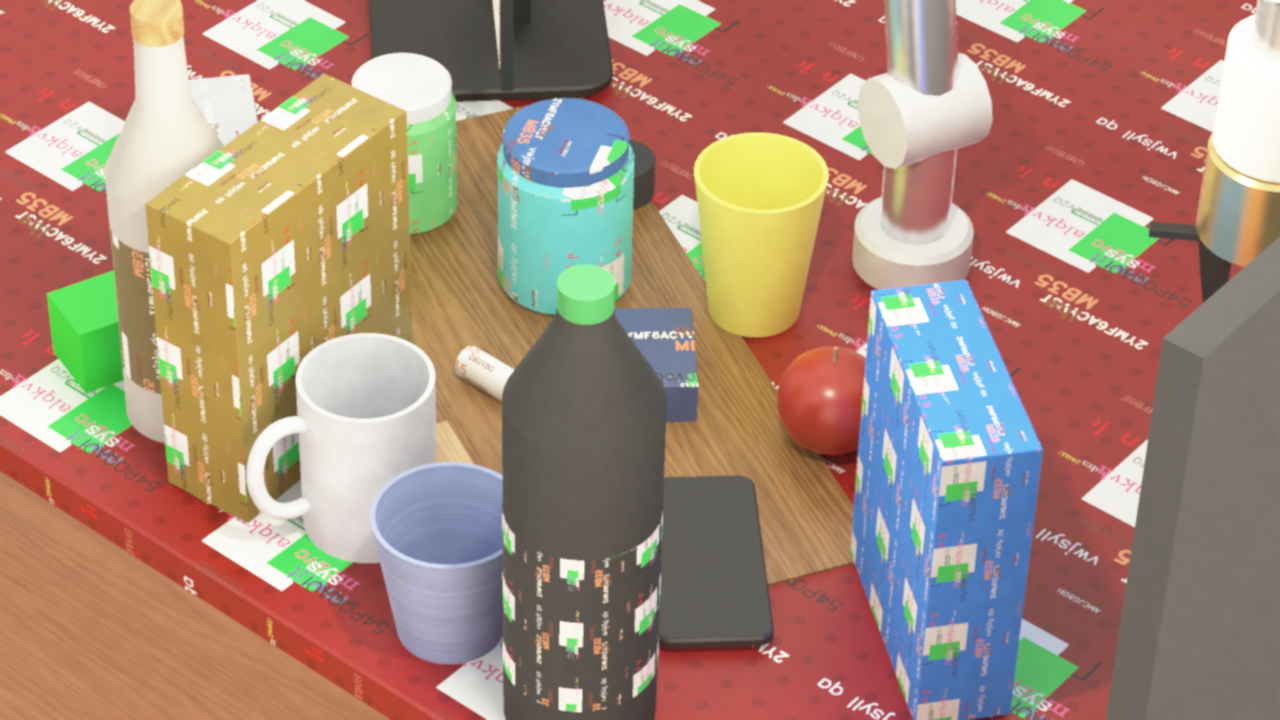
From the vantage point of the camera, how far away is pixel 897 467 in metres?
1.995

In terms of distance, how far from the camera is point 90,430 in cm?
221.1

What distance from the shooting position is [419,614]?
203.0cm

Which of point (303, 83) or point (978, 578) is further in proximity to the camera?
point (303, 83)

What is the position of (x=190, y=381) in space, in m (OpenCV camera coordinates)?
(-0.267, 0.013, 2.102)

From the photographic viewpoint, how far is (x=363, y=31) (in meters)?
2.555

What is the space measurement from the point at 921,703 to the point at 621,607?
198mm

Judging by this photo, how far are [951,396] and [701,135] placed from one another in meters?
0.572

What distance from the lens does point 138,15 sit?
2033 millimetres

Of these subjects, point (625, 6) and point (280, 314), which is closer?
point (280, 314)

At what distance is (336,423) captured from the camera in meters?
2.057

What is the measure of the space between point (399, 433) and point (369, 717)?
3.367 ft

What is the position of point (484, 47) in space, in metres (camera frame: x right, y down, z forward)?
(-0.111, -0.223, 2.521)

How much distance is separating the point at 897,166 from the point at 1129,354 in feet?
0.643

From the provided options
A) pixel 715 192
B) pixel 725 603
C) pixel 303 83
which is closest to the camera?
pixel 725 603

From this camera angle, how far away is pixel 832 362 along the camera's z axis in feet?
7.138

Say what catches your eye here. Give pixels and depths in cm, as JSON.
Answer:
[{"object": "cup", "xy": [431, 536], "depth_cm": 208.2}, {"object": "box", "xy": [944, 500], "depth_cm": 191.4}]

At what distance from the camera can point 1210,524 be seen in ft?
5.135
